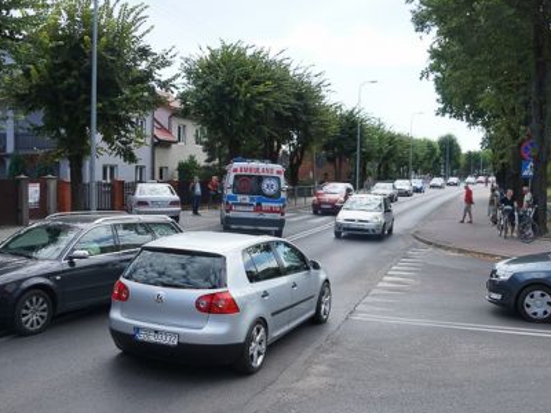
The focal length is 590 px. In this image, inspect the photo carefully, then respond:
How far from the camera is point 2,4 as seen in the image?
14.2 meters

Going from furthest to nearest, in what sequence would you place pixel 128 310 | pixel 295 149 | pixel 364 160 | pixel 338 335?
pixel 364 160
pixel 295 149
pixel 338 335
pixel 128 310

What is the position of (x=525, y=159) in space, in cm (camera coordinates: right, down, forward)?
(914, -174, 2194)

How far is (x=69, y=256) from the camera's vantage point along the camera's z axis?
8292 mm

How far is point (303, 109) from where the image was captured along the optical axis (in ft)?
131

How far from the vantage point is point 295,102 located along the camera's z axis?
3755 cm

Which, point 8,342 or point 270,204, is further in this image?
point 270,204

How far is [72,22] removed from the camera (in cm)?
1988

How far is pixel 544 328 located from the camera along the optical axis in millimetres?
9129

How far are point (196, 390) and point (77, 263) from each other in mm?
3284

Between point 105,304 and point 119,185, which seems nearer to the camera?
point 105,304

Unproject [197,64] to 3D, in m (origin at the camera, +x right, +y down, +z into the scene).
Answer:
(-4.38, -8.00, 33.02)

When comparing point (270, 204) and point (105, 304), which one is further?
point (270, 204)

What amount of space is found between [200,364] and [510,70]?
21051 mm

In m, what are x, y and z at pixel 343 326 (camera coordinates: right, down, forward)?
(1.00, 1.79, 8.83)

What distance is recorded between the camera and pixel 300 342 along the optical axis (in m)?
7.95

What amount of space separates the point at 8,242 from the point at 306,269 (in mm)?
4431

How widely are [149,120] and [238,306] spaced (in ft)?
110

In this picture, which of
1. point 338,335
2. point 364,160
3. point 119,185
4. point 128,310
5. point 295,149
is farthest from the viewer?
point 364,160

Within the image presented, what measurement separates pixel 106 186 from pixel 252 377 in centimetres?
2210

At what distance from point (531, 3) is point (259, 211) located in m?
11.3

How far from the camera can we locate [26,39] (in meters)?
15.2

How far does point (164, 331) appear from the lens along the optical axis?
20.3 feet
